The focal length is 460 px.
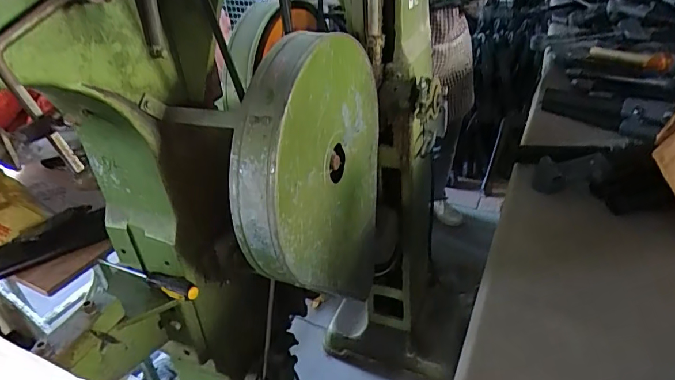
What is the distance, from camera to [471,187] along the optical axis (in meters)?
2.42

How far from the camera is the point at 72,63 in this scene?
554 millimetres

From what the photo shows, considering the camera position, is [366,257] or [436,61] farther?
[436,61]

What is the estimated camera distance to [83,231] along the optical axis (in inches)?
41.41

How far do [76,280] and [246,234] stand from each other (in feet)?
1.73

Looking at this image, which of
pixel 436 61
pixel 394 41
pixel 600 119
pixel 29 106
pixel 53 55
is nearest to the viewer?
pixel 29 106

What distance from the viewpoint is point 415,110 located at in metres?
1.04

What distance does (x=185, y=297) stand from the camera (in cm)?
75.6

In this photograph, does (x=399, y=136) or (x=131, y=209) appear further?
(x=399, y=136)

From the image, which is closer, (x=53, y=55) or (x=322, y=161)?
(x=53, y=55)

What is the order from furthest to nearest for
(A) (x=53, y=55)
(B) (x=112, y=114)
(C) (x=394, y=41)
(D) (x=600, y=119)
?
(D) (x=600, y=119), (C) (x=394, y=41), (B) (x=112, y=114), (A) (x=53, y=55)

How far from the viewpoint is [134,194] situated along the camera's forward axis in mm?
738

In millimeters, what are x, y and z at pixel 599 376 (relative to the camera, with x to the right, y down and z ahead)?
(367, 261, 644)

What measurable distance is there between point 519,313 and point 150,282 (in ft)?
2.02

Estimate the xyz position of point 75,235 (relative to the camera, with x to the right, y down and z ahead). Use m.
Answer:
(-0.598, 0.104, 1.049)

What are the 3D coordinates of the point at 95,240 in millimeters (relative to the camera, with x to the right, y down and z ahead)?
(-545, 115, 1039)

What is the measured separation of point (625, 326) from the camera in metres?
0.68

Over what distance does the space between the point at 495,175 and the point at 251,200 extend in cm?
206.4

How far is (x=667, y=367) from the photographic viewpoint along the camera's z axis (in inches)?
24.55

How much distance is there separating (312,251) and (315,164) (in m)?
0.14

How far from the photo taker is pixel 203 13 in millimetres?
595

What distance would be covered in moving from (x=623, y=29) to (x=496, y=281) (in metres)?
1.60

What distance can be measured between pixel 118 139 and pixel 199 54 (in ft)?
0.56
